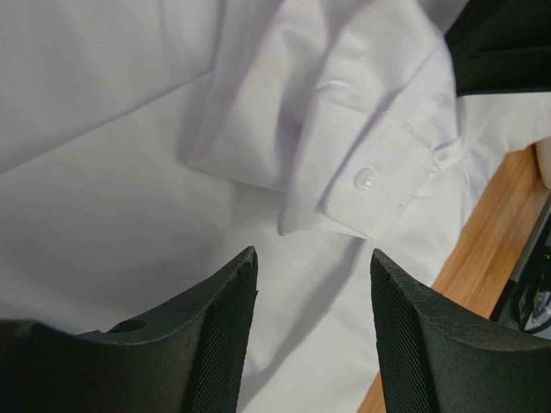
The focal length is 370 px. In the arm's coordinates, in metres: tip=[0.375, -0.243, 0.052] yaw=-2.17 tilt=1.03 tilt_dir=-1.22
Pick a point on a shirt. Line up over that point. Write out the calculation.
Shirt: at (72, 129)
Where the gripper would land: (259, 244)
Offset right in the picture ≈ -0.075 m
Offset up in the picture ≈ 0.046 m
Picture right, in the arm's axes = (cos(yaw), sin(yaw)) = (cos(-2.17), sin(-2.17)) = (-0.564, -0.826)
Picture up, in the arm's axes = (-sin(yaw), cos(yaw)) = (0.826, -0.564)
Move = offset right × picture right + offset up × picture up = -0.075 × (-0.564, -0.826) + 0.046 × (0.826, -0.564) = (0.080, 0.036) m
Goal = tip + move = (0.375, -0.243) + (0.080, 0.036) = (0.455, -0.207) m
Distance to move = √(0.080² + 0.036²) = 0.088 m
Lined up before the move (within 0.02 m)? 0.088 ≥ 0.02, so no
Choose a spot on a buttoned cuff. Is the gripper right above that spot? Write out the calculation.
Buttoned cuff: at (371, 182)
Where the gripper would land: (259, 244)
Offset right in the picture ≈ 0.026 m
Offset up in the picture ≈ 0.030 m
Picture right, in the arm's axes = (cos(yaw), sin(yaw)) = (cos(-2.17), sin(-2.17)) = (-0.564, -0.826)
Picture up, in the arm's axes = (-sin(yaw), cos(yaw)) = (0.826, -0.564)
Move = offset right × picture right + offset up × picture up = 0.026 × (-0.564, -0.826) + 0.030 × (0.826, -0.564) = (0.010, -0.038) m
Goal = tip + move = (0.375, -0.243) + (0.010, -0.038) = (0.385, -0.281) m
Distance to move = √(0.010² + (-0.038)²) = 0.039 m
Lined up (within 0.02 m)? 0.039 ≥ 0.02, so no
